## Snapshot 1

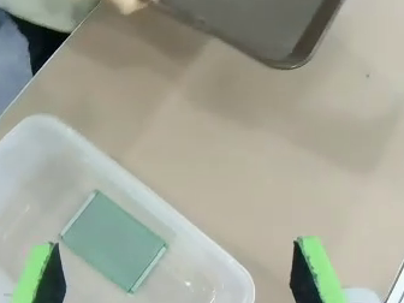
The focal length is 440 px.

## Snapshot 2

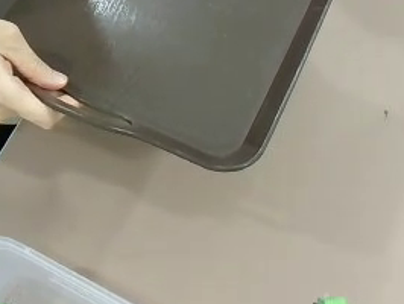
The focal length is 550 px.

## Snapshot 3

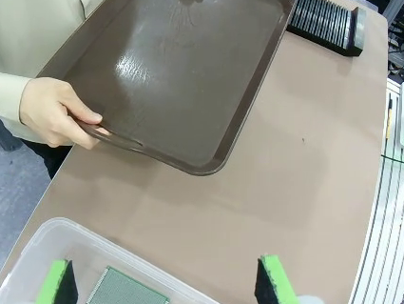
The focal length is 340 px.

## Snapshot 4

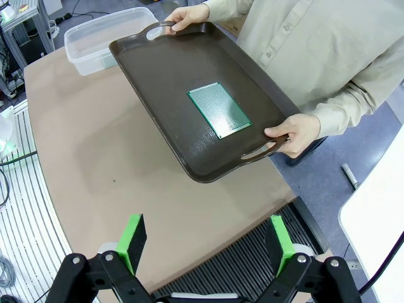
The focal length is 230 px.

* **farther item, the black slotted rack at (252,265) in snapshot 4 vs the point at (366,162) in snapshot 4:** the point at (366,162) in snapshot 4
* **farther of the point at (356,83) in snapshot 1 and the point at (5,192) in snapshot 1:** the point at (356,83) in snapshot 1
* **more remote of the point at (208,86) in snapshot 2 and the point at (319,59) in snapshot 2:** the point at (319,59) in snapshot 2
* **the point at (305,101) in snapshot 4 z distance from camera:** 53.9 cm
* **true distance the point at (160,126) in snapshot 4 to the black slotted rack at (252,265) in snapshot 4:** 39.6 cm
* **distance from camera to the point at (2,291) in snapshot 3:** 40.9 cm
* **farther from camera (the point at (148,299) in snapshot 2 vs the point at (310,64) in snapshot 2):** the point at (310,64) in snapshot 2
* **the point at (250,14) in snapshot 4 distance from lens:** 53.3 cm
